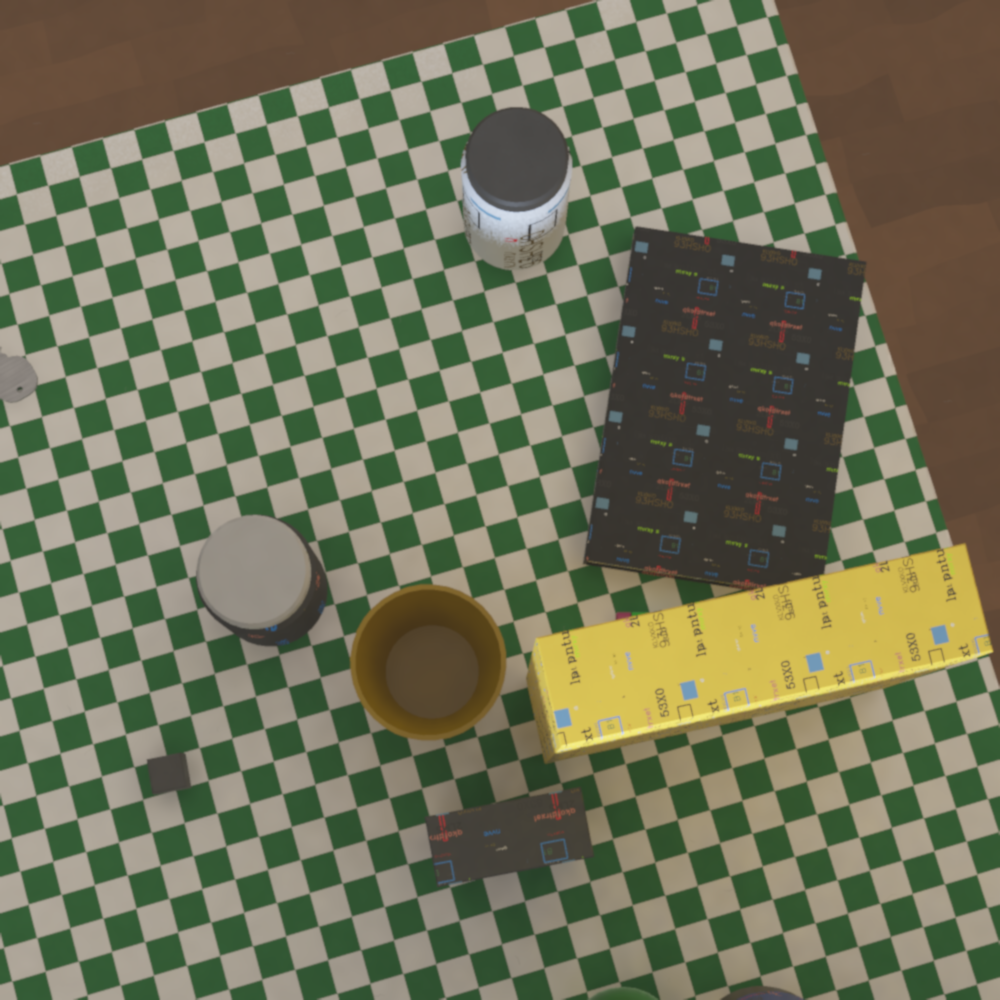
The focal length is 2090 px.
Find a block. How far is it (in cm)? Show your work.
Pixel: (169, 773)
Edge pixels: (150, 777), (187, 769)
Apparent span = sqrt((187 - 150)^2 + (777 - 769)^2) = 38 px
Physical span ≈ 2.3 cm
Distance = focal length * physical span / apparent span = 2090 * 2.3 / 38 = 126.5 cm
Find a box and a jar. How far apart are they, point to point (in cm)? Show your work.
Box: at (509, 837), depth ≈ 109.3 cm
Jar: at (515, 187), depth ≈ 118.0 cm
Gap in the image plane ≈ 35.3 cm
Depth gap = 118.0 - 109.3 = 8.7 cm
Distance = sqrt(gap in the image plane^2 + depth gap^2) = sqrt(35.3^2 + 8.7^2) = 36.4 cm
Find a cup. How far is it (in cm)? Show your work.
Pixel: (428, 662)
Edge pixels: (350, 662), (505, 662)
Apparent span = 505 - 350 = 155 px
Physical span ≈ 8.9 cm
Distance = focal length * physical span / apparent span = 2090 * 8.9 / 155 = 120.0 cm
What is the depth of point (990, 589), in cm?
209.9
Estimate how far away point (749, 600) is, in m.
0.991
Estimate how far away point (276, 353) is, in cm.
130.4
